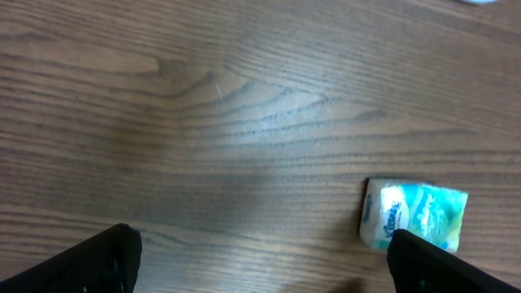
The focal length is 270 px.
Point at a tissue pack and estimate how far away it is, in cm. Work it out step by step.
Pixel: (417, 207)
Opposite edges: (363, 211), (461, 222)
Apparent size = sqrt((461 - 363)**2 + (222 - 211)**2) = 99 px
True size ~ 7.8 cm
Depth = focal length * true size / apparent size = 270 * 7.8 / 99 = 21.3 cm
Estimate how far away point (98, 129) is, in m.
0.191
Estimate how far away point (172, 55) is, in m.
0.193
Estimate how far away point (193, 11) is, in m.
0.192
